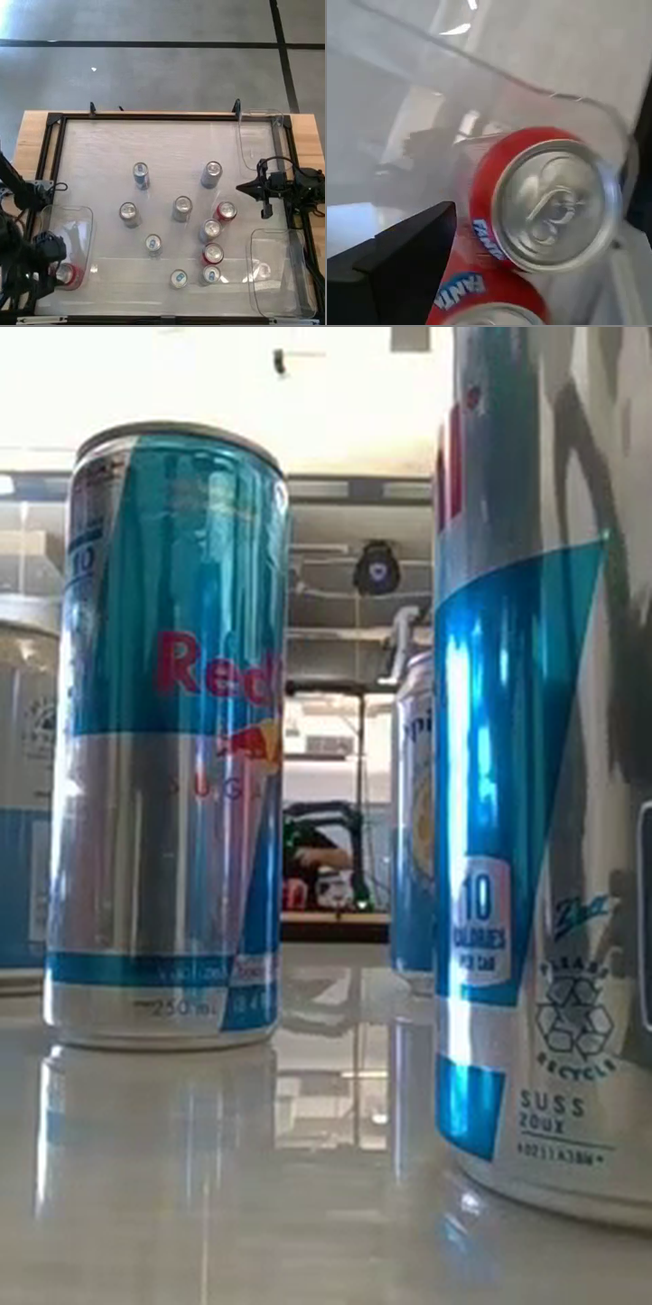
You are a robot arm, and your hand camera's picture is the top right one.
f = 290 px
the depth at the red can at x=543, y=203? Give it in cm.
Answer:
roughly 12 cm
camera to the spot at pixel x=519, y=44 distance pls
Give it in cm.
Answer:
roughly 24 cm
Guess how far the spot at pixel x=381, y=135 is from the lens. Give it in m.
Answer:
roughly 0.23 m
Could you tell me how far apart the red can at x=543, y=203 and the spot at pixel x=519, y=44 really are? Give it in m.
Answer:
roughly 0.17 m
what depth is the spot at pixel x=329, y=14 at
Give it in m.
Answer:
roughly 0.22 m
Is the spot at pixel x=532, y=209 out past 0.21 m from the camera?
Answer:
nope
